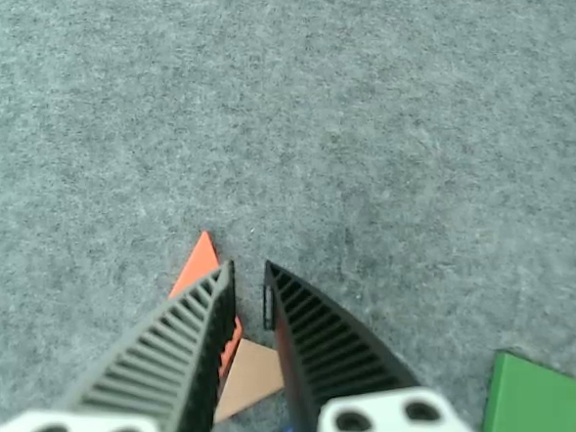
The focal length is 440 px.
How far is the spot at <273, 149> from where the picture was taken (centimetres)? 22.7 cm
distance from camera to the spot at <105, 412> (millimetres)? 75 mm
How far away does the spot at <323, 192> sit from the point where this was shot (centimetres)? 22.0 cm
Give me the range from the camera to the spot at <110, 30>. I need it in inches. 9.6 in
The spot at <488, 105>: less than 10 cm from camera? No
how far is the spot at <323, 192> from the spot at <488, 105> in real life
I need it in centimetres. 11.3 cm
